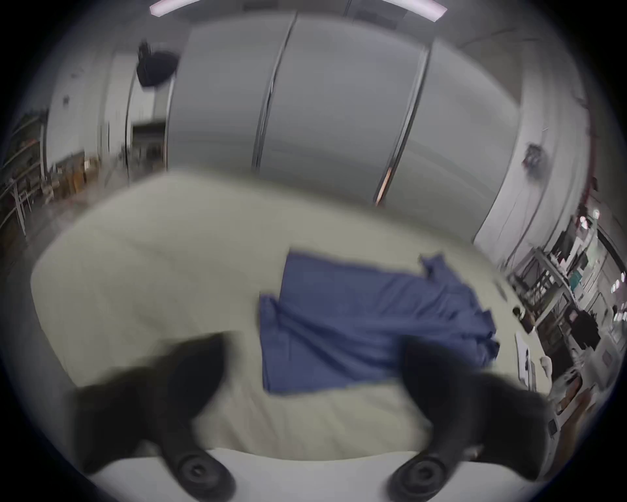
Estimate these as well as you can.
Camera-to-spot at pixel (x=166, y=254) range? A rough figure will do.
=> 0.33 m
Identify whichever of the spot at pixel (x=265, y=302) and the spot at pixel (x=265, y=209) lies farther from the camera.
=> the spot at pixel (x=265, y=209)
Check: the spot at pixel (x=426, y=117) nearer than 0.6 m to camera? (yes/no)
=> no
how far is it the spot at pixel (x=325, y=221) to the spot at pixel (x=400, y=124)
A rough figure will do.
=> 1.10 m
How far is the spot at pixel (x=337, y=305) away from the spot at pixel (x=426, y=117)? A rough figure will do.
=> 1.49 m
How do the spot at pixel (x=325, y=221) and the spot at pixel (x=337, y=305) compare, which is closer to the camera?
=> the spot at pixel (x=337, y=305)
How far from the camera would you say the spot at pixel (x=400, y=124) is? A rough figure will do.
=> 1.05 m
